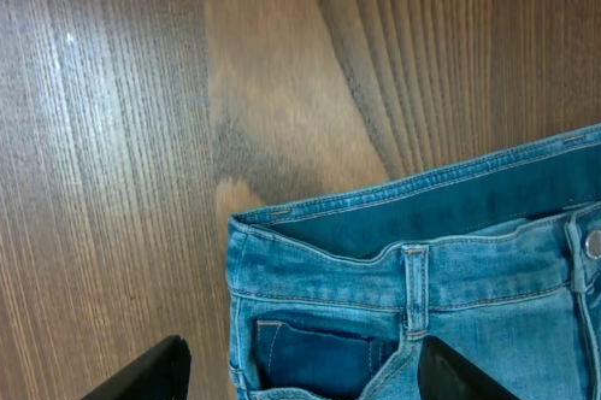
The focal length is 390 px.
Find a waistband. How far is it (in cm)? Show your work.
Pixel: (597, 178)
Opposite edges: (451, 165), (486, 303)
Size in the image = sqrt((486 - 451)^2 + (303 - 165)^2) = 142 px
Actual size ≈ 7.6 cm
Depth = focal length * actual size / size in the image = 390 * 7.6 / 142 = 20.9 cm
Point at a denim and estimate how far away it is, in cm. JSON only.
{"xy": [442, 253], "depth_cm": 20.5}
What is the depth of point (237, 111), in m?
0.208
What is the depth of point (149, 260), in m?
0.219
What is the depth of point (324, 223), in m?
0.210
